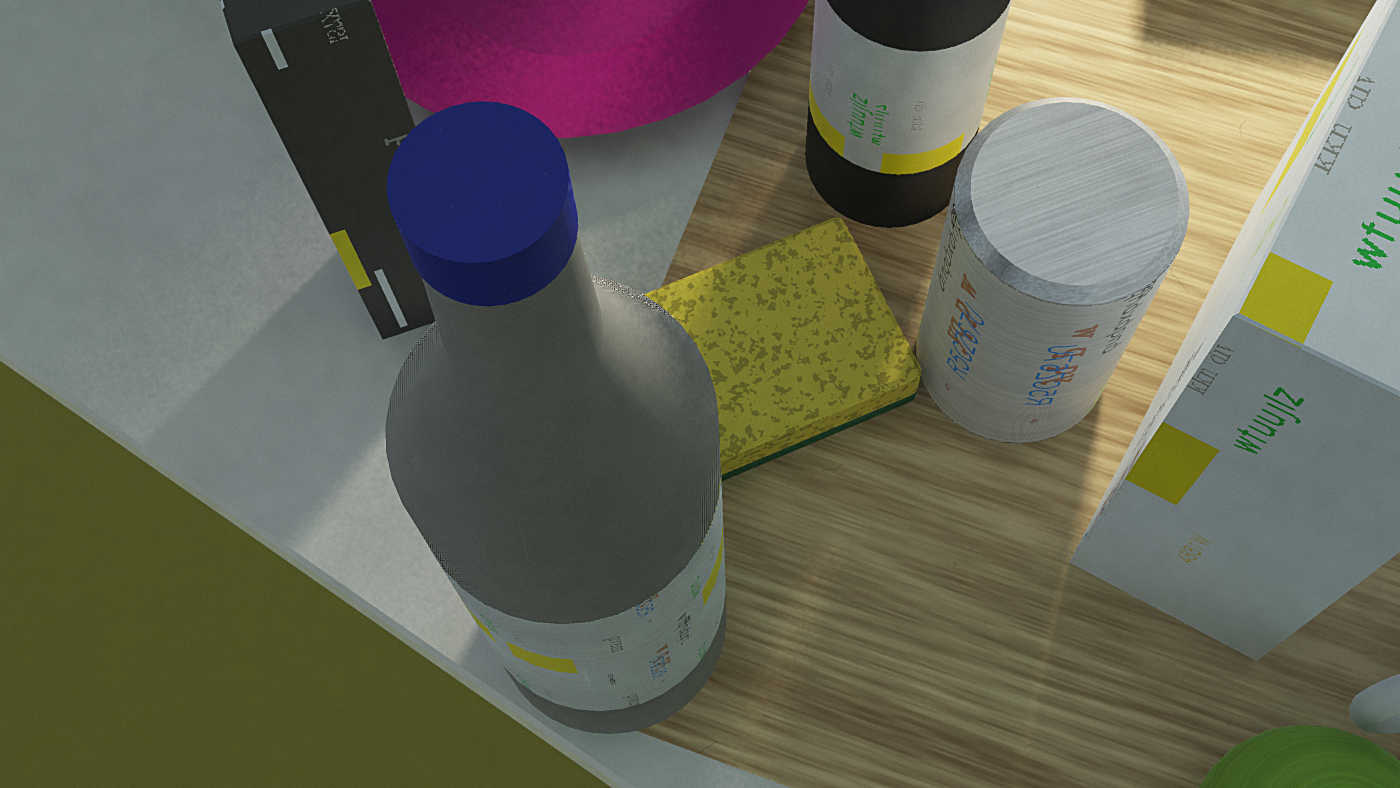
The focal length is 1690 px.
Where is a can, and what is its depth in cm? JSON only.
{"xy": [1047, 265], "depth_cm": 46.7}
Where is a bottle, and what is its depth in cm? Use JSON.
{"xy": [553, 433], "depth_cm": 33.8}
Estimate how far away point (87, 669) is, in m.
1.48
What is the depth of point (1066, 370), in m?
0.51
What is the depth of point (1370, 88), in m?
0.39
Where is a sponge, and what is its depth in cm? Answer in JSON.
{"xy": [793, 343], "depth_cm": 56.6}
